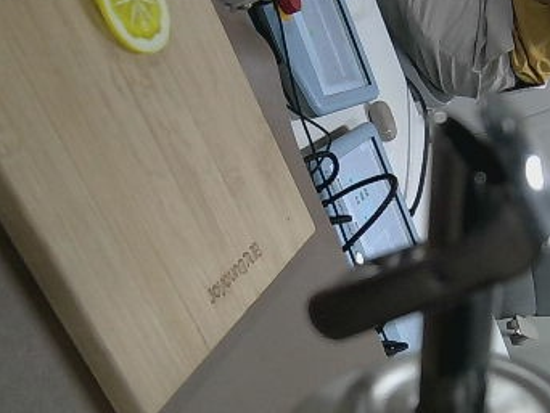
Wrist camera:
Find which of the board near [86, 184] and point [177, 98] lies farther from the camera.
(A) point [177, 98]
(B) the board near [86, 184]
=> A
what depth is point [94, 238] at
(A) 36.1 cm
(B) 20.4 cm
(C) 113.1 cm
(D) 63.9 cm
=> A
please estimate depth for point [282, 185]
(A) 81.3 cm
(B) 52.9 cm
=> B
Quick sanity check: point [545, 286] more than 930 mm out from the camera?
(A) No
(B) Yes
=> B
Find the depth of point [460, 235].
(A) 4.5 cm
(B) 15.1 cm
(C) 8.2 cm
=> B
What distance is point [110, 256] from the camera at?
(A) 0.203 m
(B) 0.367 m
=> B
